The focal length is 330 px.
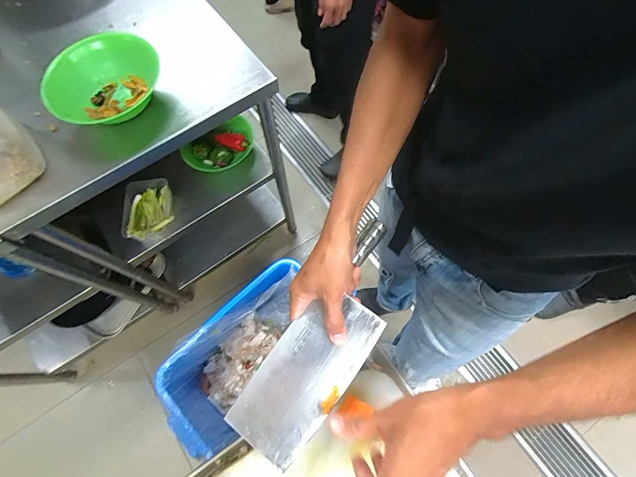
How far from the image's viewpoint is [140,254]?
3.039 feet

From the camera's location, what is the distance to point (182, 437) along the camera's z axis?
732 millimetres

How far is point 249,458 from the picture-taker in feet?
1.403

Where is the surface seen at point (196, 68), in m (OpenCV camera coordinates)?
(-0.392, -0.548, 1.074)

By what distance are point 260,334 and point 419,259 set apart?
513mm

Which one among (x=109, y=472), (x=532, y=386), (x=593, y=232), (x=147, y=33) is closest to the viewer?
(x=593, y=232)

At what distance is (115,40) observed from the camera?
24.68 inches

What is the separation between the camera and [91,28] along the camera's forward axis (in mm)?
770

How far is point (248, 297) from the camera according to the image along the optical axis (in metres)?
0.851

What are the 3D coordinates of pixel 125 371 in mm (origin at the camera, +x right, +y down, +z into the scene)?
(-708, 490, 1223)

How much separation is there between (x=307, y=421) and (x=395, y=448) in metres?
0.129

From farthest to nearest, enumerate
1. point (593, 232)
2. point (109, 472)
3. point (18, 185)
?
point (109, 472) → point (18, 185) → point (593, 232)

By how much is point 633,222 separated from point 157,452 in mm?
1410

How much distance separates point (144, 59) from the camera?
2.216 ft

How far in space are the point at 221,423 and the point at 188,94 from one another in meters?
0.992

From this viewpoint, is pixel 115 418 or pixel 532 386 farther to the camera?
pixel 115 418

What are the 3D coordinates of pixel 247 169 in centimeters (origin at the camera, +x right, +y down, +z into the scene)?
(-21.5, -21.1, 101.1)

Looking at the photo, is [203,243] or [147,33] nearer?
[147,33]

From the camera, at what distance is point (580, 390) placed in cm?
27.5

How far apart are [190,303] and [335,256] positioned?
1.089m

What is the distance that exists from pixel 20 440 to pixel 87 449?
0.670 feet

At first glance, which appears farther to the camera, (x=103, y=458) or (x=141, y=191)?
(x=103, y=458)

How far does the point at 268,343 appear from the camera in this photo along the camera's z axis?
0.896 meters
